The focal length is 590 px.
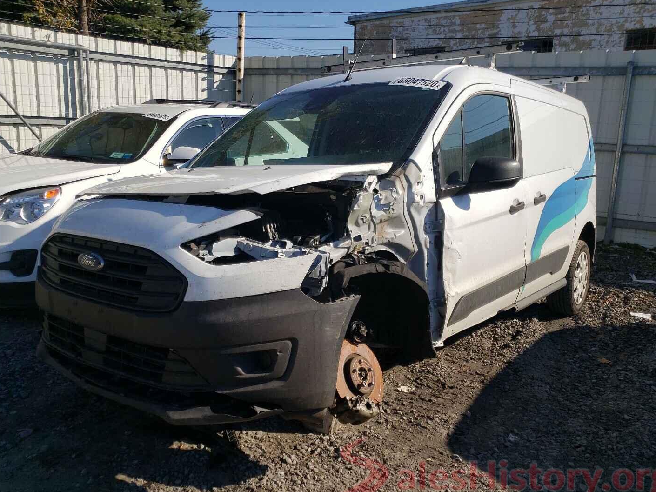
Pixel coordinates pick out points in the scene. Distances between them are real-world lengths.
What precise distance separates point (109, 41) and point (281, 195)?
28.1 ft

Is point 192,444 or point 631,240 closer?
point 192,444

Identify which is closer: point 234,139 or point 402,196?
point 402,196

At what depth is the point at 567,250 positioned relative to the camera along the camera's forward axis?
17.4ft

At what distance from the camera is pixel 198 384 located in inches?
102

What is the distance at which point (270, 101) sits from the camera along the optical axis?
471cm

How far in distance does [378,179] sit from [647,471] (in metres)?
2.11

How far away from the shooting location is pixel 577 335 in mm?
5333

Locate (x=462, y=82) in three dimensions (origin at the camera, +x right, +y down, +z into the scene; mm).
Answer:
(882, -1074, 3914)

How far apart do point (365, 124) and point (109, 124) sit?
3702 millimetres

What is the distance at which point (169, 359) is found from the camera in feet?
8.54

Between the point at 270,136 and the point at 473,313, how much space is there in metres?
1.87

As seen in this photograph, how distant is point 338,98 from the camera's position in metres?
4.17

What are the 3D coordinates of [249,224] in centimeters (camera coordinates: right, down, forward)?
(-39, -11, 295)

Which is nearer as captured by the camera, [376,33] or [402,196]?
[402,196]

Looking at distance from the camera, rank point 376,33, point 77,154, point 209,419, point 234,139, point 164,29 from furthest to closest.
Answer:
point 164,29 → point 376,33 → point 77,154 → point 234,139 → point 209,419

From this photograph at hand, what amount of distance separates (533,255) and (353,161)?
181 cm

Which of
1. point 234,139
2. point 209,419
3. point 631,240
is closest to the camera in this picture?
point 209,419

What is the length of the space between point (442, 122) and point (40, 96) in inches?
318

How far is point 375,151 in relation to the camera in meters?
3.59

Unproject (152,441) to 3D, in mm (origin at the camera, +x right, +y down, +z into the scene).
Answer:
(-970, 1078, 3273)

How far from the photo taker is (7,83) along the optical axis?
9101 mm

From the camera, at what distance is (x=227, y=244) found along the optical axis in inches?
106
